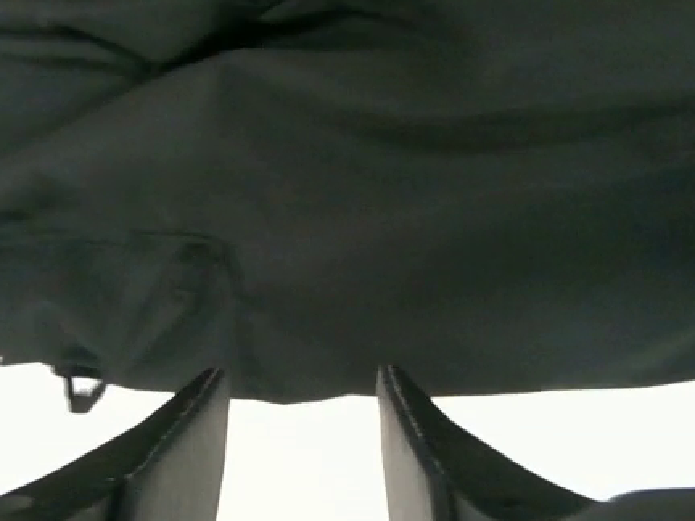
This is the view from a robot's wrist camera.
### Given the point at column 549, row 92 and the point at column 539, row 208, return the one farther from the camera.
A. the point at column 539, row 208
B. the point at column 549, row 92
A

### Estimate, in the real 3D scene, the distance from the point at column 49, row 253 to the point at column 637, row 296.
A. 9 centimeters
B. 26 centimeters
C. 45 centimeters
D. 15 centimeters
B

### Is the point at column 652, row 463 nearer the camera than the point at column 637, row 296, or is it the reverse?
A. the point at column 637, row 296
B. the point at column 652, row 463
A

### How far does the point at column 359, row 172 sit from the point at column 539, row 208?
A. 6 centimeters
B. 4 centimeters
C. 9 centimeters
A

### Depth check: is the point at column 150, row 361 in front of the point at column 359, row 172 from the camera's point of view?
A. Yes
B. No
B

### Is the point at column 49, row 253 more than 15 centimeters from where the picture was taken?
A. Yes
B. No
A

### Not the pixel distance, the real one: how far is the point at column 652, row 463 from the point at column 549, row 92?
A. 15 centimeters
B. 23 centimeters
A

